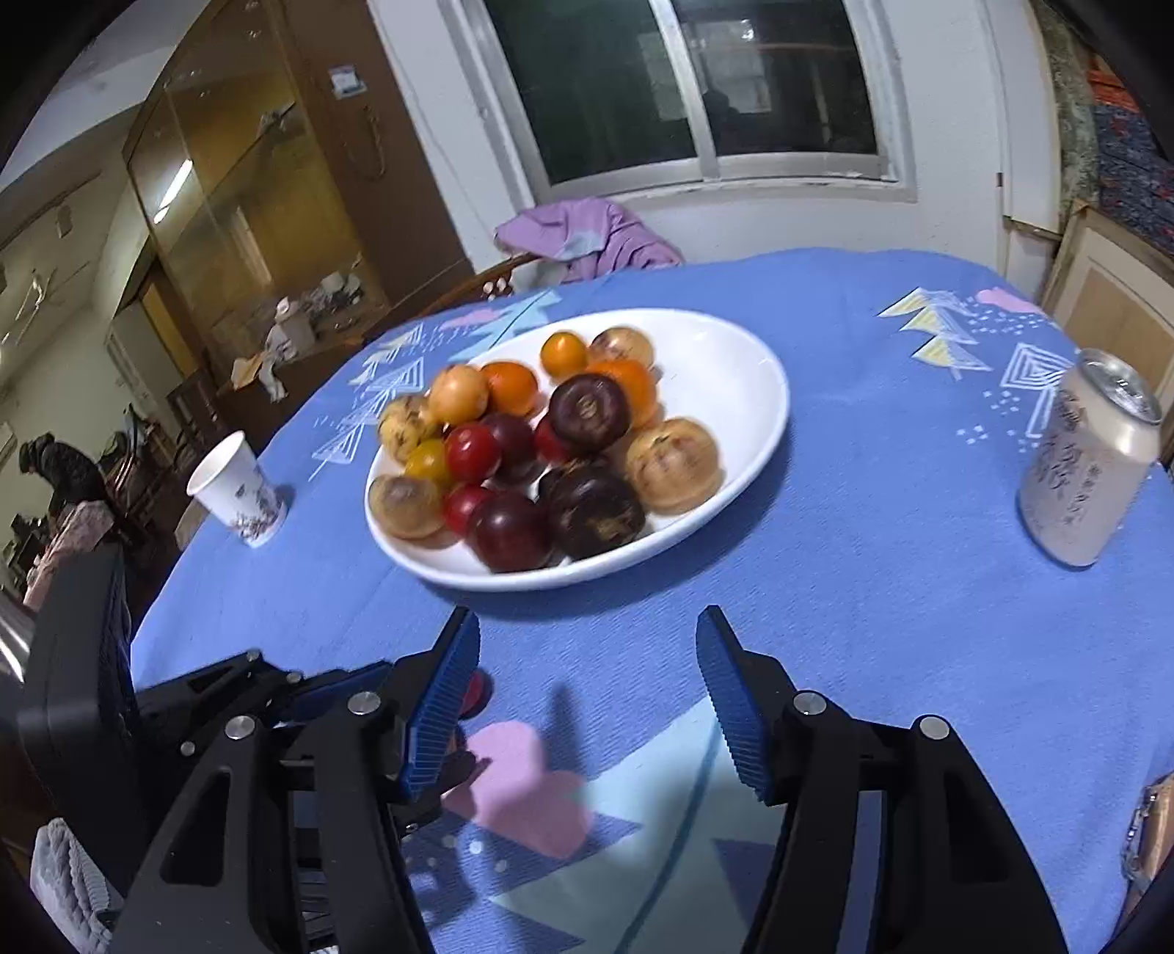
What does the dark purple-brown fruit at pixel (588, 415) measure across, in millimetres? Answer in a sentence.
The width across the dark purple-brown fruit at pixel (588, 415) works out to 39mm.
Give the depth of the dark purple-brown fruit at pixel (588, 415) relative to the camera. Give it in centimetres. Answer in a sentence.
Measured from the camera, the dark purple-brown fruit at pixel (588, 415) is 21.5cm away.
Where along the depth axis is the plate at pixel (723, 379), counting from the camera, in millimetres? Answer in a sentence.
The distance from the camera to the plate at pixel (723, 379) is 269mm.
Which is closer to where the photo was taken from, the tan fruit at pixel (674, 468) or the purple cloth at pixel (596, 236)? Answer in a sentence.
Measured from the camera, the closer of the tan fruit at pixel (674, 468) and the purple cloth at pixel (596, 236) is the tan fruit.
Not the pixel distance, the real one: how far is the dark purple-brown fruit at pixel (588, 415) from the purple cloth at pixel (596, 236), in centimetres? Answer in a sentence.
In the real scene, the dark purple-brown fruit at pixel (588, 415) and the purple cloth at pixel (596, 236) are separated by 87.8cm, point to point.
